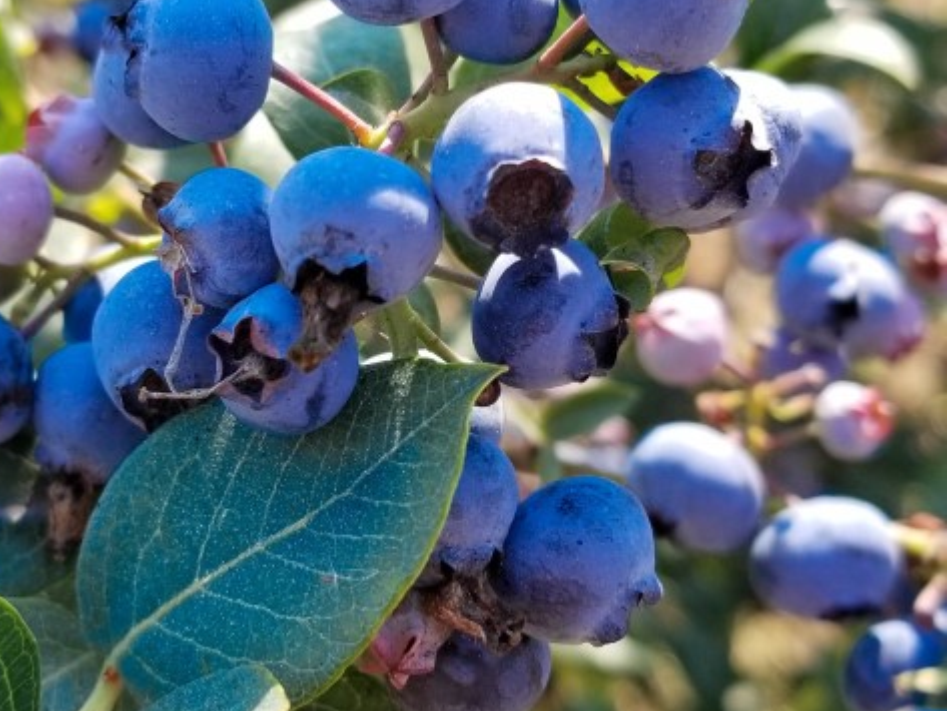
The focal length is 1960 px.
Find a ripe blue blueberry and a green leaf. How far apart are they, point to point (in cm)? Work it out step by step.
Ripe blue blueberry: pixel (351, 239), depth ≈ 14.6 cm
Green leaf: pixel (275, 535), depth ≈ 15.8 cm
Gap in the image plane ≈ 2.5 cm
Depth gap = 15.8 − 14.6 = 1.2 cm
Straight-line distance = √(gap in the image plane² + depth gap²) = √(2.5² + 1.2²) = 2.8 cm
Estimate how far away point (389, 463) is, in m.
0.154
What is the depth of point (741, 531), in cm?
21.4
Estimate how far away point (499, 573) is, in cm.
16.3
